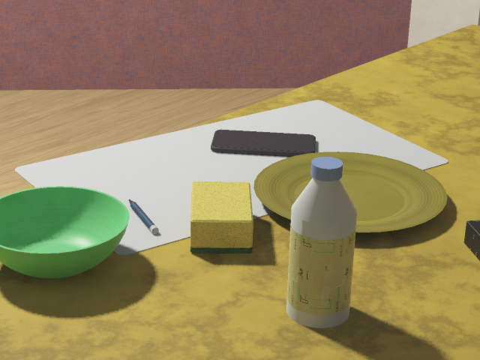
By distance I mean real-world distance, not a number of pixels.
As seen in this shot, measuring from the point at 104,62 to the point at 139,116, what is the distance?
0.334 m

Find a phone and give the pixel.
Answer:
(262, 143)

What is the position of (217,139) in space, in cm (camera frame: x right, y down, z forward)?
(-3.0, -5.5, 150.7)

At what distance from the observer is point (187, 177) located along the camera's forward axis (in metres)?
1.410

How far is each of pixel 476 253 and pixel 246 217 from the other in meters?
0.262

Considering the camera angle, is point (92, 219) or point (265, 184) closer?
point (92, 219)

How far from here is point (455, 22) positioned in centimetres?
402.0

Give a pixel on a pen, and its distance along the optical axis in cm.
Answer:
(143,217), 128.4 cm

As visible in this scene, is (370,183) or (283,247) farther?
(370,183)

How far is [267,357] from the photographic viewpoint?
1037mm

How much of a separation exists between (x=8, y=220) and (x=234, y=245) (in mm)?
253

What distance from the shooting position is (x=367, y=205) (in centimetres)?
133.8

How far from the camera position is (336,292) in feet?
3.525

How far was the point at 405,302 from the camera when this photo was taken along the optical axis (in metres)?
1.137

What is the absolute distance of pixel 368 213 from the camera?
1.317m

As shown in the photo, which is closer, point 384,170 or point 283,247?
point 283,247

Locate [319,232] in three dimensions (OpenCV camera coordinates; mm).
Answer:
(75, 50, 1044)

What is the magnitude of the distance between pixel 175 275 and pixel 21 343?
197 mm

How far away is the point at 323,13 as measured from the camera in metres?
4.108
